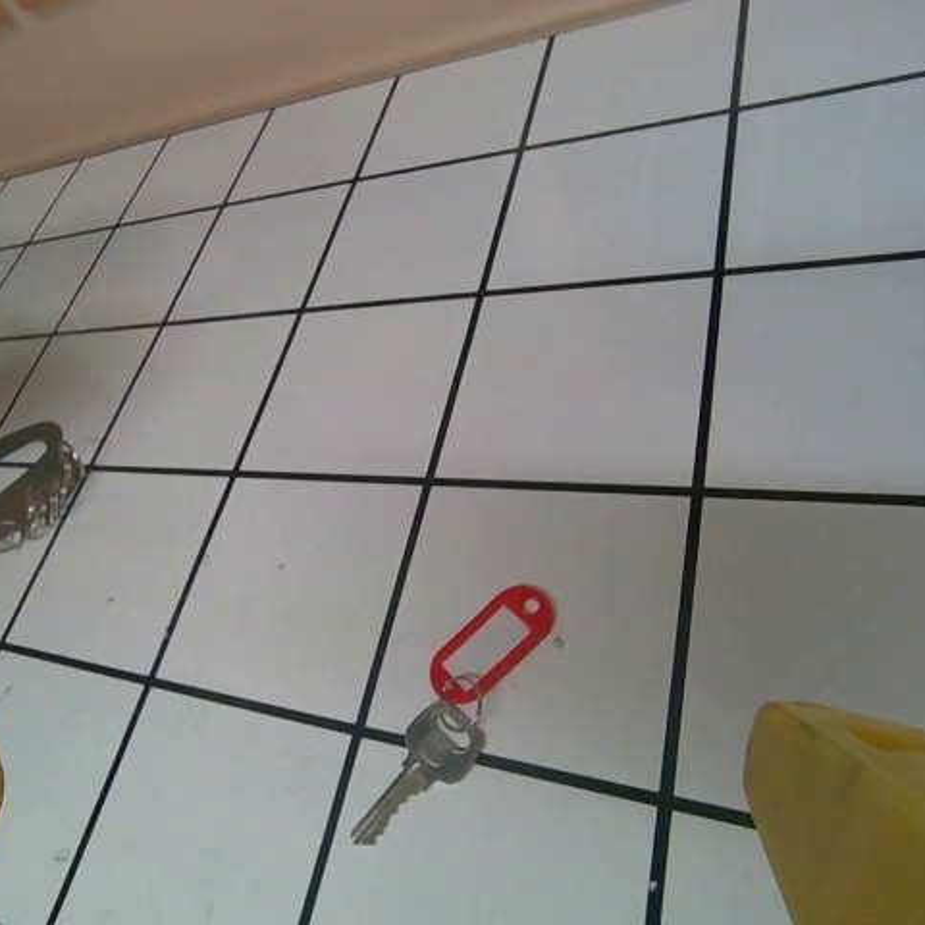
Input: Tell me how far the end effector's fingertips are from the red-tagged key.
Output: 17.8 centimeters
